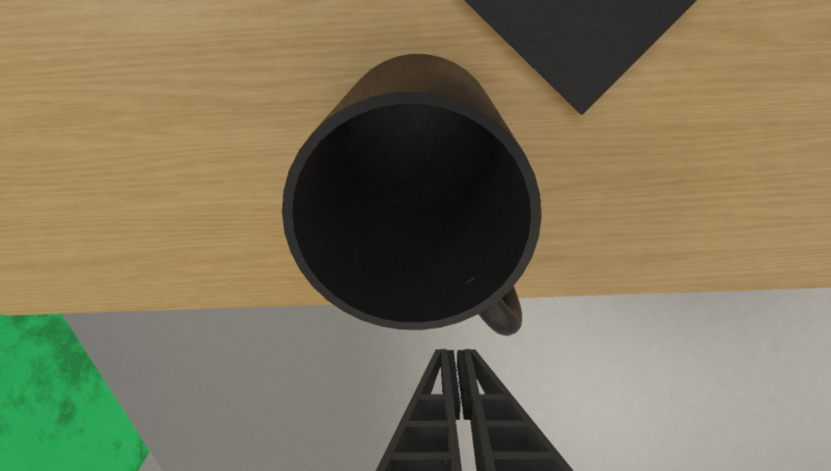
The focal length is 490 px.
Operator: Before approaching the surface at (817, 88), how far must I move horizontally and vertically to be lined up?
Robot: 171 millimeters right; 48 millimeters up
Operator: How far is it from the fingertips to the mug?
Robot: 130 millimeters
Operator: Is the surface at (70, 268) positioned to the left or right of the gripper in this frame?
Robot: Left
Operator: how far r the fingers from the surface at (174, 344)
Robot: 234 millimeters
